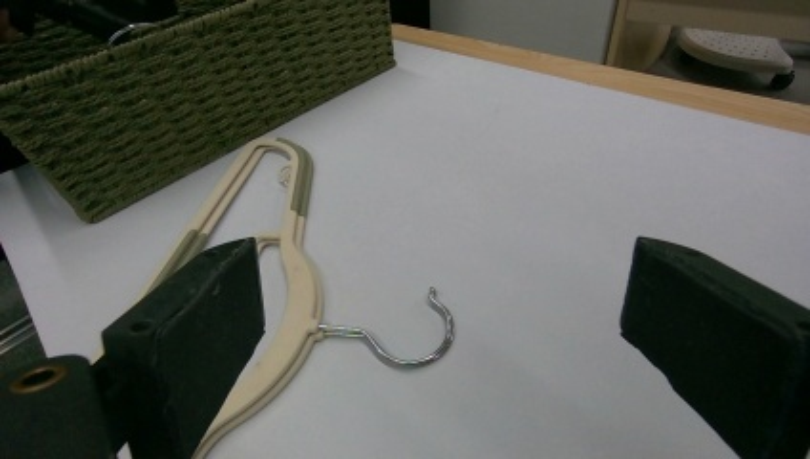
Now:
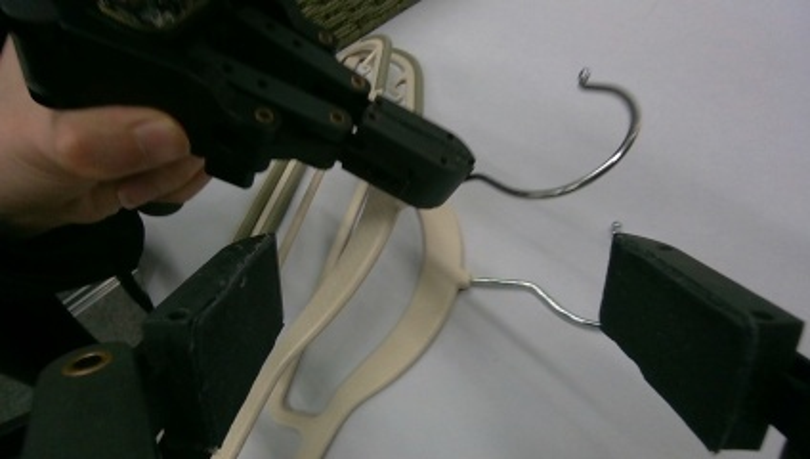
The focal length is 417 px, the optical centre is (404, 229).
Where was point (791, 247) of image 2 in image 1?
[538, 308]
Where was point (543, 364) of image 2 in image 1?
[366, 396]
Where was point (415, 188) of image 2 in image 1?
moved
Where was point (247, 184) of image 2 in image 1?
moved
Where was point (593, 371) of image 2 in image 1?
[399, 400]
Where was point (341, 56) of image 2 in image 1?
[250, 147]
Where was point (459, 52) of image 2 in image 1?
[344, 151]
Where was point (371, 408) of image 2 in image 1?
[233, 437]
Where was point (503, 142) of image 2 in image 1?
[365, 226]
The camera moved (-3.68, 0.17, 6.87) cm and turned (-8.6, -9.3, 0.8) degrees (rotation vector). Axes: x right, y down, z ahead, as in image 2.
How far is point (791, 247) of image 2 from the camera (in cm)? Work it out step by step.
Same point in image 1: (538, 308)
Lens distortion: small
With the camera's turn undone = (538, 308) rotated by (8.6, 9.3, -0.8) degrees = (615, 245)
Parallax in x = 615 - 791 = -176 px
Pixels from centre = 615 - 404 = 211 px
Depth = (focal length * move right - pixels from centre * move ahead) / parallax = (417 * (-3.68) - 211 * 6.87) / (-176) = (-1534.56 - 1449.57) / (-176) = -2984.13 / (-176) = 17.0 cm
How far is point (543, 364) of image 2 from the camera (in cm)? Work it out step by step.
Same point in image 1: (366, 396)
Lens distortion: small
With the camera's turn undone = (366, 396) rotated by (8.6, 9.3, -0.8) degrees = (436, 327)
Parallax in x = 436 - 543 = -107 px
Pixels from centre = 436 - 404 = 32 px
Depth = (focal length * move right - pixels from centre * move ahead) / parallax = (417 * (-3.68) - 32 * 6.87) / (-107) = (-1534.56 - 219.84) / (-107) = -1754.4 / (-107) = 16.4 cm
